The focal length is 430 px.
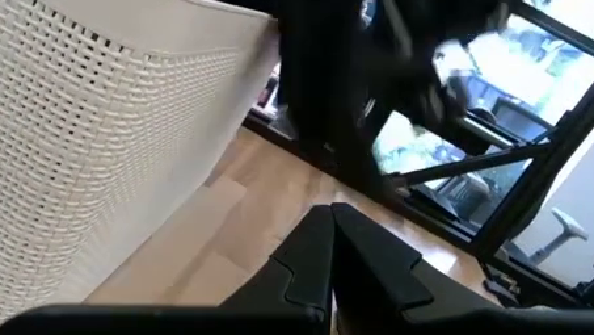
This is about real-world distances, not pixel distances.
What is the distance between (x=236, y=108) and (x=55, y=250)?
214 millimetres

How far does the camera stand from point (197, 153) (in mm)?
334

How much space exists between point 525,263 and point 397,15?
688mm

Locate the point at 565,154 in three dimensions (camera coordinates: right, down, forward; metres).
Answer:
(0.428, -0.021, 0.687)

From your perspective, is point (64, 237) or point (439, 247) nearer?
point (64, 237)

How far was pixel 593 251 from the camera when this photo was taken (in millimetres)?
2735

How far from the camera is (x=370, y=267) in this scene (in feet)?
0.231

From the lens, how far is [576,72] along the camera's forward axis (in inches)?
108.84

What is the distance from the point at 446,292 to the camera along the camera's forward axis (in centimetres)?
6.2

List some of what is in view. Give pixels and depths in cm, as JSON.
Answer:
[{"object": "bin", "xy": [28, 145], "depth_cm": 16.5}]

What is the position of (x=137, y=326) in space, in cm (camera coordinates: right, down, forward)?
(-1.3, 1.3, 3.5)

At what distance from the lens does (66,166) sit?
0.556ft

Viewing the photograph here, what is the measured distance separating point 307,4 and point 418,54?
0.100 meters

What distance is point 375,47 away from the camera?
32.9 cm

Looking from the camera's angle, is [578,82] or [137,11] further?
[578,82]

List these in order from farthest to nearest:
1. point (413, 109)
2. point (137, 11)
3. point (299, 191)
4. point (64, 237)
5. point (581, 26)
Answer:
point (581, 26), point (299, 191), point (413, 109), point (64, 237), point (137, 11)

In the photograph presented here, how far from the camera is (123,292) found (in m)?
0.301

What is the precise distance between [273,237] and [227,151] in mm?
187
